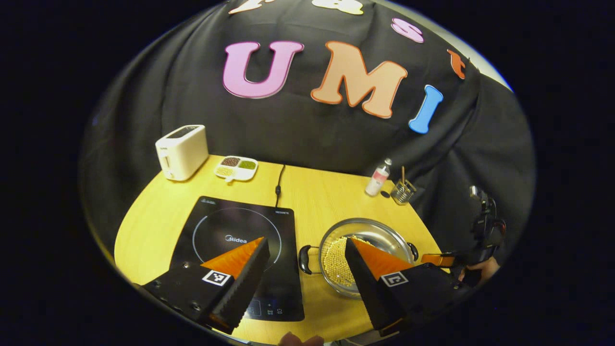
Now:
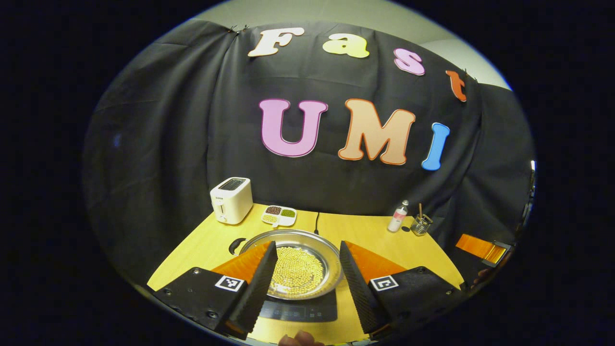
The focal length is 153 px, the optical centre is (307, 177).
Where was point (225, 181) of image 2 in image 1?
[176, 131]
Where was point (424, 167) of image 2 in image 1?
[411, 127]
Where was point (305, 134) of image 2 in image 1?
[273, 73]
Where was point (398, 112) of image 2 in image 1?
[388, 63]
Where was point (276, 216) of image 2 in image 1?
[233, 168]
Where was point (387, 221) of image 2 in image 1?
[365, 182]
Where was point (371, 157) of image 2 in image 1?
[351, 103]
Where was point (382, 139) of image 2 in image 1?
[366, 86]
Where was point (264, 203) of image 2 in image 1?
[221, 155]
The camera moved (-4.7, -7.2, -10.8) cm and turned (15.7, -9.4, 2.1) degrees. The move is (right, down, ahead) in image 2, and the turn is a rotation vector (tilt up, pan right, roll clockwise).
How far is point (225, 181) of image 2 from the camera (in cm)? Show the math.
Match in image 1: (176, 131)
Lens distortion: too large to triangulate
Depth by eye ≈ 61.4 cm
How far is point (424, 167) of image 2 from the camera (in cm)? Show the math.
Match in image 1: (411, 127)
Lens distortion: too large to triangulate
Depth by eye ≈ 63.6 cm
